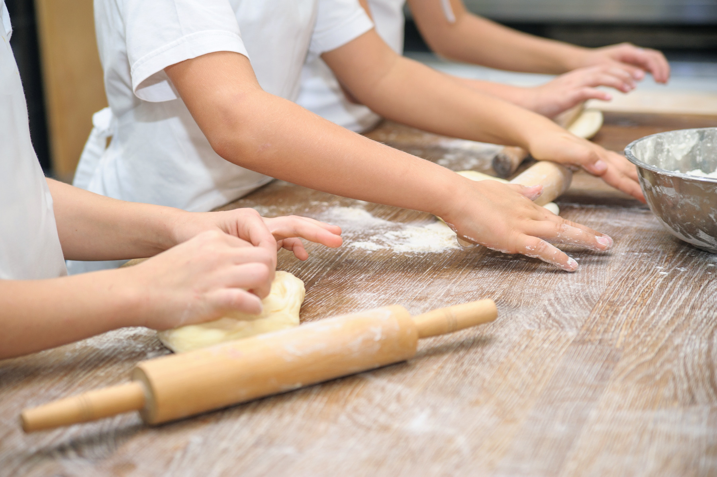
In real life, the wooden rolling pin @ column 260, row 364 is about 38.0 centimeters long.
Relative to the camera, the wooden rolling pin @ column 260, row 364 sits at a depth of 73.2 centimeters.
